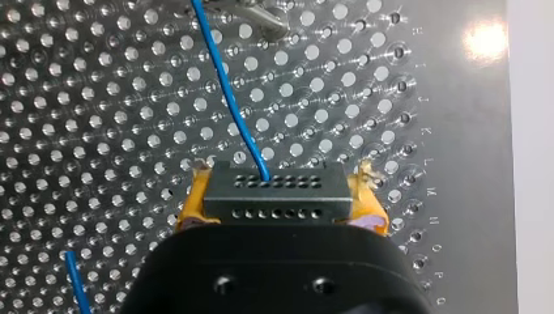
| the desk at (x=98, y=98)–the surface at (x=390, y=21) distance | 0.20 m. |
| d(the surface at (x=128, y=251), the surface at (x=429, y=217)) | 0.23 m. |
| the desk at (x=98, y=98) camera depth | 0.28 m. |
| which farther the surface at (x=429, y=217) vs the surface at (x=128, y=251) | The surface at (x=128, y=251). |
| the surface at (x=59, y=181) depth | 0.30 m. |
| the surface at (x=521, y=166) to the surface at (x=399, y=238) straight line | 0.09 m. |
